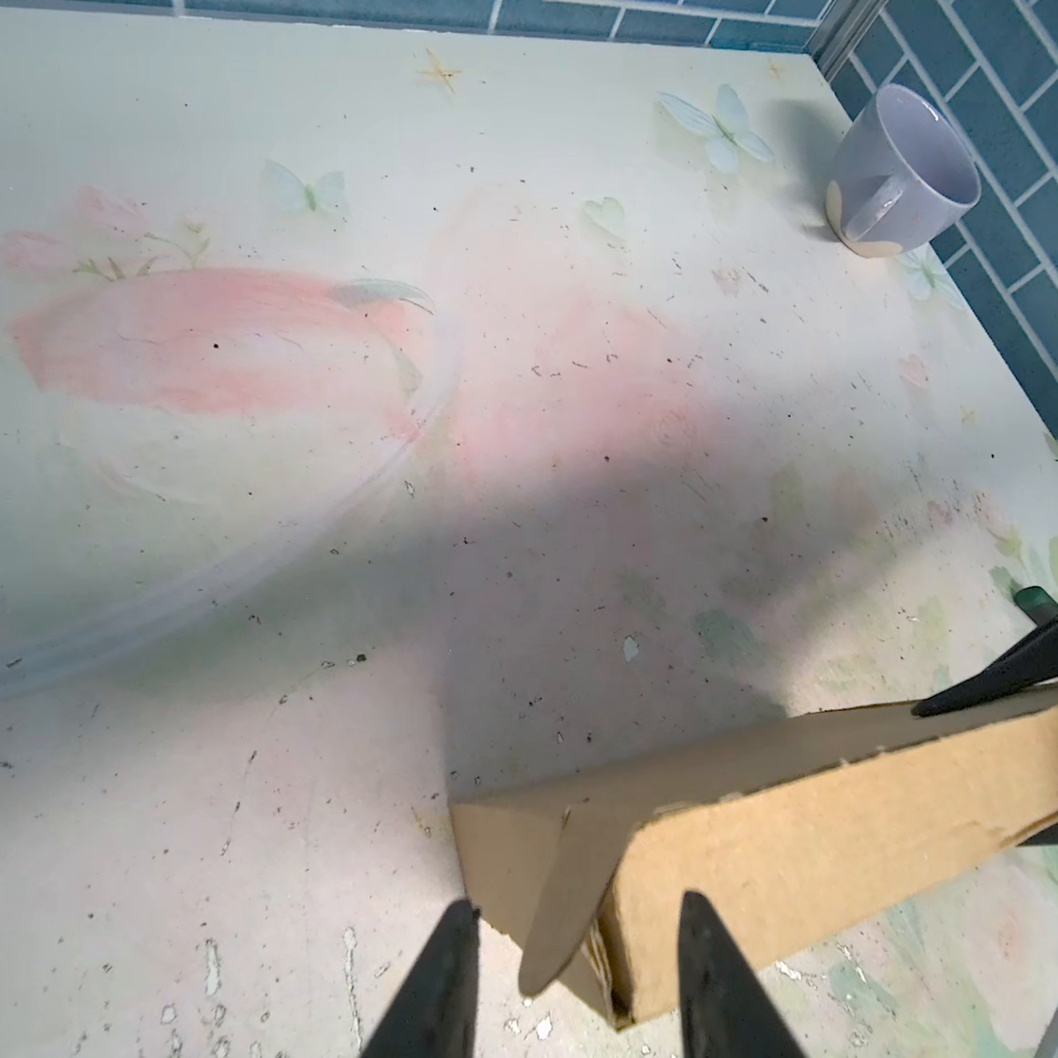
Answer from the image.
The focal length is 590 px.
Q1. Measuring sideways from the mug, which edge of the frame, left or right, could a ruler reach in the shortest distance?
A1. right

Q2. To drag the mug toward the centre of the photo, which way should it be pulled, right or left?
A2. left

